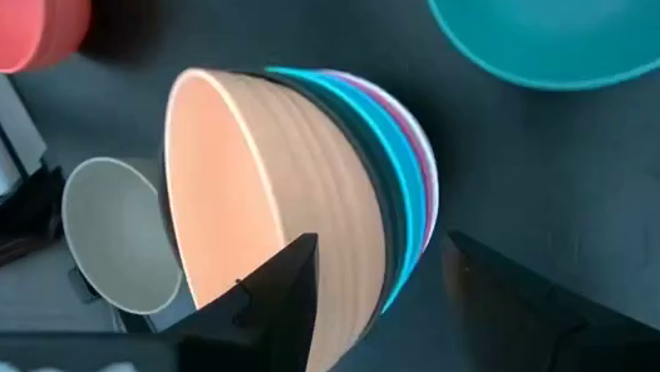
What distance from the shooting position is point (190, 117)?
200 mm

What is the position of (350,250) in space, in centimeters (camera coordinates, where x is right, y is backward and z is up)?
(0.7, -14.2, -2.2)

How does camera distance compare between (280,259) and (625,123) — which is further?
(625,123)

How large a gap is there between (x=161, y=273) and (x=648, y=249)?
41.5cm

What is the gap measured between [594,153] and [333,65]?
0.643 feet

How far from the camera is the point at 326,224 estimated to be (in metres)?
0.135

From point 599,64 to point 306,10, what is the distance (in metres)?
0.210

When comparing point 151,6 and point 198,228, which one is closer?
point 198,228

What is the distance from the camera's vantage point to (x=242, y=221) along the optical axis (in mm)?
228

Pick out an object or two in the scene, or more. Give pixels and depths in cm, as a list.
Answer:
- teal bowl (577, 14): 22.6 cm

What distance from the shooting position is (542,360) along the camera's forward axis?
0.062m

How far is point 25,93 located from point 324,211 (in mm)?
534

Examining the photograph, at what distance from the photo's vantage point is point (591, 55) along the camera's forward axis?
208 millimetres

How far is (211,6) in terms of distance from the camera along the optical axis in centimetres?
35.4

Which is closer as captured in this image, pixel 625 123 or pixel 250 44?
pixel 625 123

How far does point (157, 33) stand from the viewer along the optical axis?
0.387 meters

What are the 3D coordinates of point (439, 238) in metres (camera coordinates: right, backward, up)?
(0.087, -0.319, -0.041)

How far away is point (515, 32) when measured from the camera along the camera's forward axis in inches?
9.18
